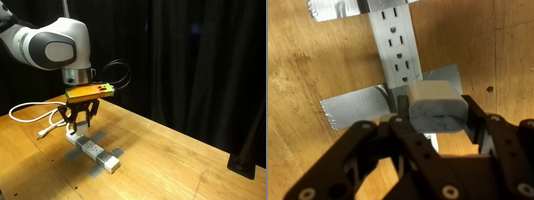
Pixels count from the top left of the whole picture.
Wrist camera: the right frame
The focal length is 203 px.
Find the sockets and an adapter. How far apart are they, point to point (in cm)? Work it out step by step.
Sockets: pixel (399, 56), depth: about 23.8 cm
Adapter: pixel (437, 103), depth: about 14.6 cm
Gap in the image plane: about 6.1 cm
Depth gap = 23.8 - 14.6 = 9.2 cm
Total distance = sqrt(gap in the image plane^2 + depth gap^2) = sqrt(6.1^2 + 9.2^2) = 11.0 cm
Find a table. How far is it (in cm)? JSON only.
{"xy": [306, 55], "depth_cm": 24.6}
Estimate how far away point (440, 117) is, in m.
0.150
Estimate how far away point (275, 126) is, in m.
0.275
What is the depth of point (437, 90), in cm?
16.0
